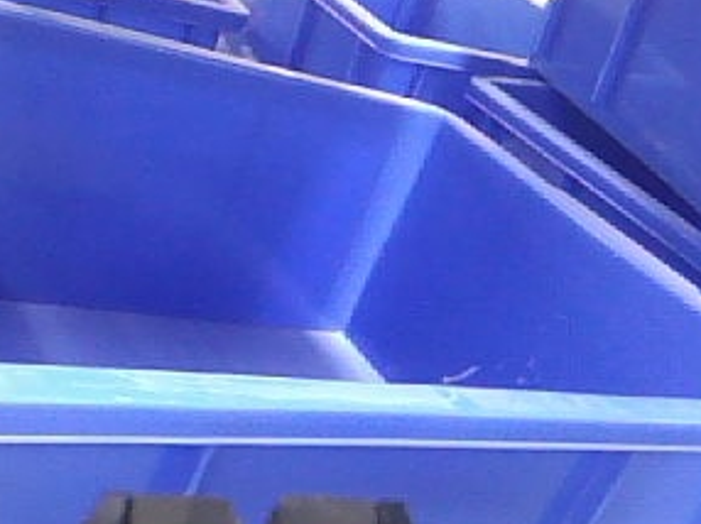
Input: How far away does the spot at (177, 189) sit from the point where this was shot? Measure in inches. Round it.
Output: 27 inches from the camera.
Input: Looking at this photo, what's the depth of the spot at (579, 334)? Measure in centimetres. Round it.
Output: Looks like 66 centimetres.
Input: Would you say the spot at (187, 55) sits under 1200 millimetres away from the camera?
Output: Yes
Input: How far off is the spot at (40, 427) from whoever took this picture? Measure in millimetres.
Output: Roughly 319 millimetres from the viewpoint.
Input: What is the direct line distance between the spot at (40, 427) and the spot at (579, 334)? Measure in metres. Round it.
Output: 0.40 metres
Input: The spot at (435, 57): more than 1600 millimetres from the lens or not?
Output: No
